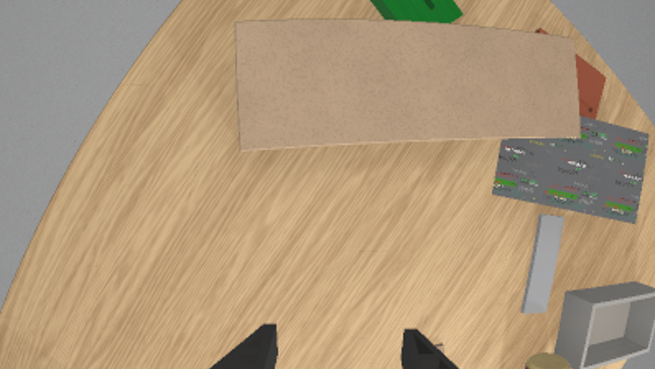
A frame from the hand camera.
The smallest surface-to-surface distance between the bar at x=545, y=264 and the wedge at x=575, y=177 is 8 millimeters.
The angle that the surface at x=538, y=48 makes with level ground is 0 degrees.
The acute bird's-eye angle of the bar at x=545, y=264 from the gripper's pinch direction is 85 degrees.
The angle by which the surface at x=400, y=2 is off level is 0 degrees.
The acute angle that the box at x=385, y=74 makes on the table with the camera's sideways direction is 3 degrees.
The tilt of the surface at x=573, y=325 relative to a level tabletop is 90 degrees.
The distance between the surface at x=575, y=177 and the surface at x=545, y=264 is 102 millimeters.
